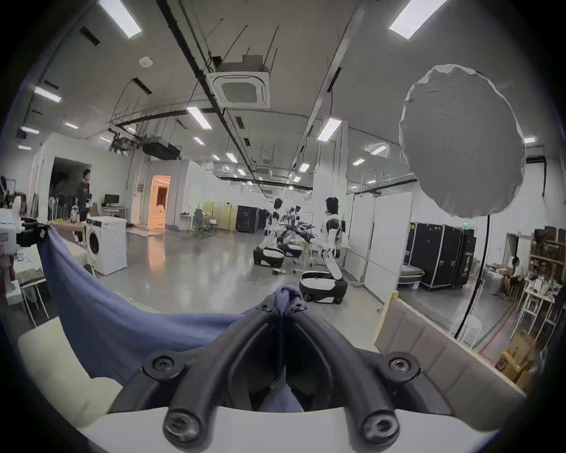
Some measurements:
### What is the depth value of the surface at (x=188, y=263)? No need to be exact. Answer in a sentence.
The depth of the surface at (x=188, y=263) is 3.1 metres.

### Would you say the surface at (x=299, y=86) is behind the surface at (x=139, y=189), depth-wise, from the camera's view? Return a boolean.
False

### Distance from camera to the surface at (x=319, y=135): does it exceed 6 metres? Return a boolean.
False

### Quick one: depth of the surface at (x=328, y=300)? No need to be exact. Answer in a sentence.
From the lens, the surface at (x=328, y=300) is about 2.2 metres away.

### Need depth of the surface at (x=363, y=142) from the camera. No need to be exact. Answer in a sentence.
Relative to the camera, the surface at (x=363, y=142) sits at a depth of 6.0 metres.

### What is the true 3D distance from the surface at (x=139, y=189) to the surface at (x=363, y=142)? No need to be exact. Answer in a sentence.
The segment joining the surface at (x=139, y=189) and the surface at (x=363, y=142) has a length of 10.0 metres.

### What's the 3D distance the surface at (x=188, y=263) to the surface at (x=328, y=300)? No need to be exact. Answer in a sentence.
Taking depth into account, the surface at (x=188, y=263) and the surface at (x=328, y=300) are 2.8 metres apart.

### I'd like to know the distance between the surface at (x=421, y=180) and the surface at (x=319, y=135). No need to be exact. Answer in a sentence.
Going straight from the surface at (x=421, y=180) to the surface at (x=319, y=135) covers 3.8 metres.

